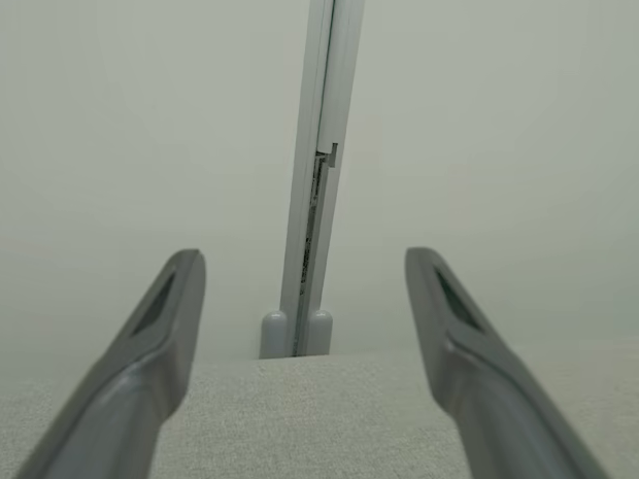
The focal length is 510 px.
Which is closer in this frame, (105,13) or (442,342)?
(442,342)

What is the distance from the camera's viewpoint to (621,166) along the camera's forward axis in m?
0.721

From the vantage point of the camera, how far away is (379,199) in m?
0.649

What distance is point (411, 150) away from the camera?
2.074ft

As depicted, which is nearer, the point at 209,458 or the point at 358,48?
the point at 209,458

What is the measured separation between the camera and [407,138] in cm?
62.4

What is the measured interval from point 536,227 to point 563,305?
0.157m

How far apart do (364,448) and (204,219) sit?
0.354 m

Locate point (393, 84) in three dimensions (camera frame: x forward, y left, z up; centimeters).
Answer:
(59.2, -8.7, 18.4)

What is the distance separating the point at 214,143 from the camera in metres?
0.566

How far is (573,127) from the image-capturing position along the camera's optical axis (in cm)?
67.5

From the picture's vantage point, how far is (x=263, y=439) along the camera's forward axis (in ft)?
1.089

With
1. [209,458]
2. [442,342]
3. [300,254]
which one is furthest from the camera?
[300,254]

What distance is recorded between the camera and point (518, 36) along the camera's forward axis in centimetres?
60.6

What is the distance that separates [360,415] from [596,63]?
56.3 centimetres

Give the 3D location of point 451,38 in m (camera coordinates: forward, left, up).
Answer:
(0.586, -0.157, 0.239)

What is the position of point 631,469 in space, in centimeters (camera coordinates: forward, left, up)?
(33.7, -20.0, -14.8)

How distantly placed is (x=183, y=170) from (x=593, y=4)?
21.58 inches

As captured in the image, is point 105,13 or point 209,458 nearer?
point 209,458

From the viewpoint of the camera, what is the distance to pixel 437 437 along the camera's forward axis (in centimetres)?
34.7

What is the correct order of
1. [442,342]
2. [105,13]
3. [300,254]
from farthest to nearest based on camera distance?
1. [300,254]
2. [105,13]
3. [442,342]

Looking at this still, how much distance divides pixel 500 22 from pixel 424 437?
19.22 inches

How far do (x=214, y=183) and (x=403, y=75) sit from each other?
0.258 metres
